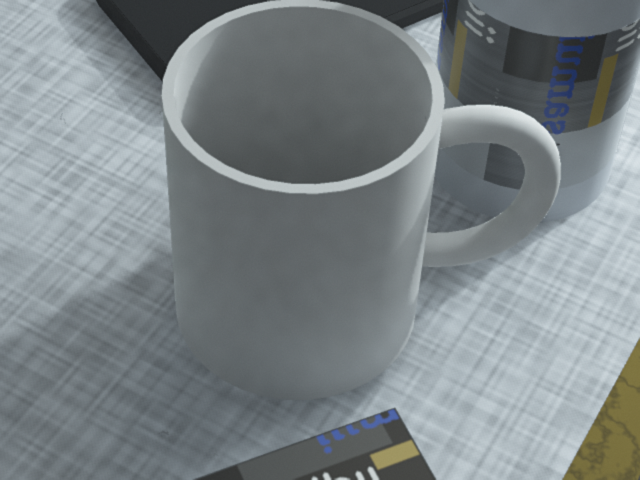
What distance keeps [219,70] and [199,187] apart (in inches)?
1.95

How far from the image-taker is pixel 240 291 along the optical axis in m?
0.38

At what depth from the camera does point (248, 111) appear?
41.2 centimetres

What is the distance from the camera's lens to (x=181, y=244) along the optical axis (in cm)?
38.5

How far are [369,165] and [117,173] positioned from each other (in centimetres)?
8.9

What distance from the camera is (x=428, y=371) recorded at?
0.41 metres

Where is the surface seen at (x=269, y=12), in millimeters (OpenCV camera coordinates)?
(-14, -61, 387)

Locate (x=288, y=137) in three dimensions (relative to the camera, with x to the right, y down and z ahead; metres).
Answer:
(-0.009, -0.030, 0.424)

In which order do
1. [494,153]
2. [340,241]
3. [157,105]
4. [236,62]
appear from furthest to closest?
[157,105]
[494,153]
[236,62]
[340,241]

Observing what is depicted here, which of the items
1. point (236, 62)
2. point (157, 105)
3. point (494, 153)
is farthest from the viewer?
point (157, 105)

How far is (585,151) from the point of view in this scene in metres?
0.43

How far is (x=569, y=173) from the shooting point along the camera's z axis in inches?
17.31

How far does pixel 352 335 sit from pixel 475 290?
0.200 ft

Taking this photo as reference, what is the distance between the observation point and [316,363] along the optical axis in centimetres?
39.4

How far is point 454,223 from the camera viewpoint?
45.3 cm

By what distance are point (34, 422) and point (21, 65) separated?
148 millimetres

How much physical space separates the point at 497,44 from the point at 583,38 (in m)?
0.02

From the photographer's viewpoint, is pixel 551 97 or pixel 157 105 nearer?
pixel 551 97

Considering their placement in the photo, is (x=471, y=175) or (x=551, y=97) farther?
(x=471, y=175)

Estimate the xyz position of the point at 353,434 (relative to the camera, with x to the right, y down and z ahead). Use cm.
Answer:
(0.7, 4.2, 31.2)

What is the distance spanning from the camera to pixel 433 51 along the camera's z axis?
506 mm

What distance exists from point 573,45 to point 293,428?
0.13m

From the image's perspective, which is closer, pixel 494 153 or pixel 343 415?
pixel 343 415
